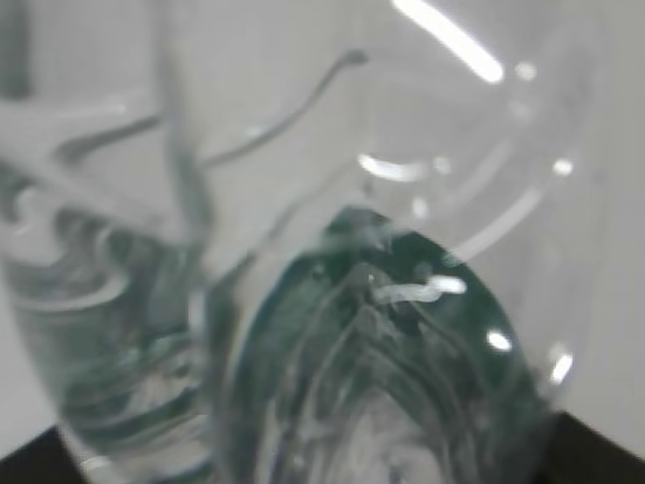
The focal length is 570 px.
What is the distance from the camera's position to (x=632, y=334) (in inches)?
13.26

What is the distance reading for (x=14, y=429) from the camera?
11.77 inches

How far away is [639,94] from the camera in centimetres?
34.4

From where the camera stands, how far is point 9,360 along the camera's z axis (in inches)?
11.42

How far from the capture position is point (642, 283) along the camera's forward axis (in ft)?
1.106

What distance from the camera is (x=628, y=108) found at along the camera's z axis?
0.347 meters
